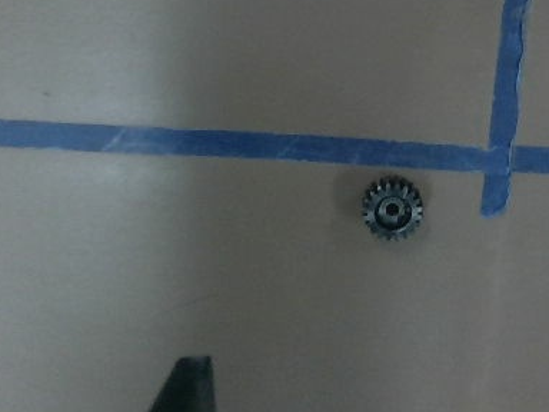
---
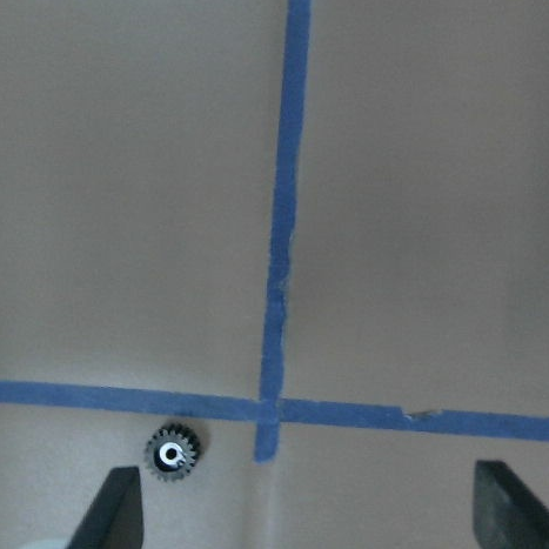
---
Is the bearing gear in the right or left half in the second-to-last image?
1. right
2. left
1

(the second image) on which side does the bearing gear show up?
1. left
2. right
1

